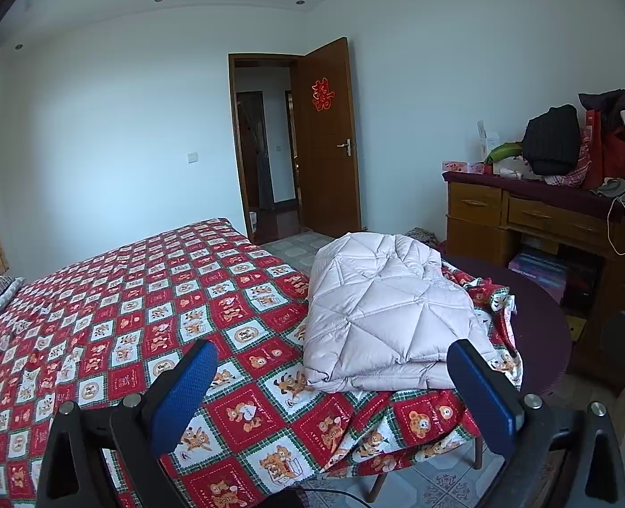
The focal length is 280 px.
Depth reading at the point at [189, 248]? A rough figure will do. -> around 1.1 m
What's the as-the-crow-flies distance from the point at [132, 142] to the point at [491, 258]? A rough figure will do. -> around 2.7 m
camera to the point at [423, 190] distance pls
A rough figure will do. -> around 1.9 m
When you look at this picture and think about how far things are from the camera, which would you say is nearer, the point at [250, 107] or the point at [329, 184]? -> the point at [329, 184]
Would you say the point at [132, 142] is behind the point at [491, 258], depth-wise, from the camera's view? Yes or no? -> yes
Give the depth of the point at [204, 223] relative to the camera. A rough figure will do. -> around 1.5 m
